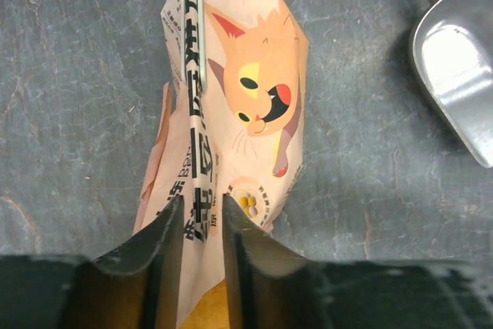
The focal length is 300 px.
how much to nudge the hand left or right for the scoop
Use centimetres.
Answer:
With respect to the gripper tips, the lateral displacement of the scoop is 21.6 cm right.
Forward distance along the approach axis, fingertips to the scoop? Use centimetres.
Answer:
The remaining forward travel before the fingers are even with the scoop is 16.8 cm.
